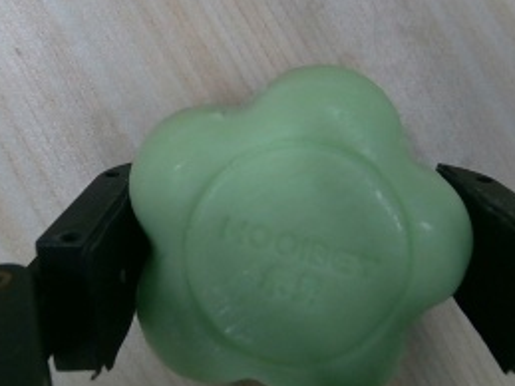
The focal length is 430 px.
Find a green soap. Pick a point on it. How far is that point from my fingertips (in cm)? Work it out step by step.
Where the fingertips would meet: pixel (282, 182), depth ≈ 11.2 cm
Green soap: pixel (309, 231), depth ≈ 6.2 cm
Forward = object depth − fingertip depth = 6.2 − 11.2 = -5.0 cm
Right of the fingertips ≈ 0.0 cm
Down from the fingertips ≈ 0.4 cm
Total distance = √(forward² + right² + down²) = √((-5.0)² + 0.0² + 0.4²) = 5.0 cm
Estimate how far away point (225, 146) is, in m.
0.065
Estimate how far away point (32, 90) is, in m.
0.106
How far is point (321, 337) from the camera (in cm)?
6.3
